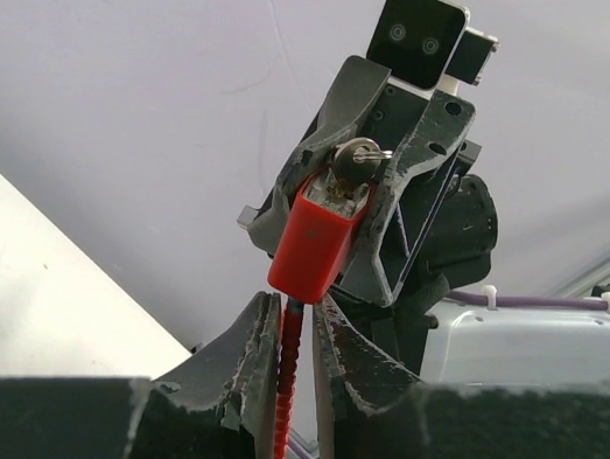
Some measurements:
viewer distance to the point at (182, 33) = 48.5cm
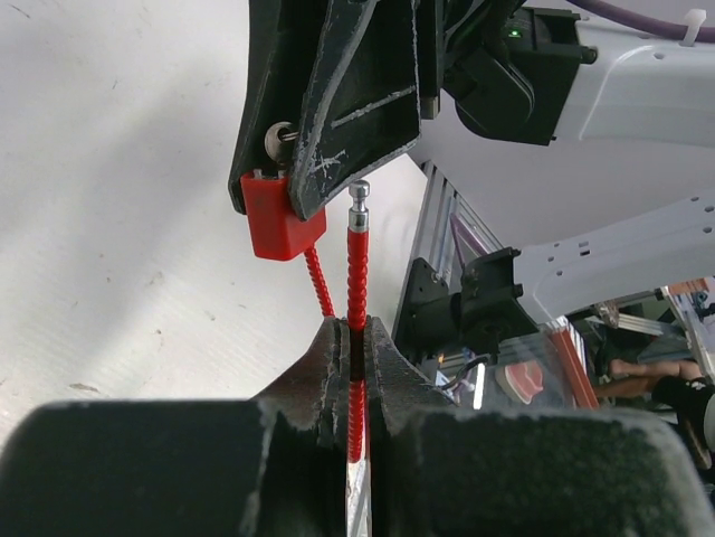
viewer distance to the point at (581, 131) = 27.4cm
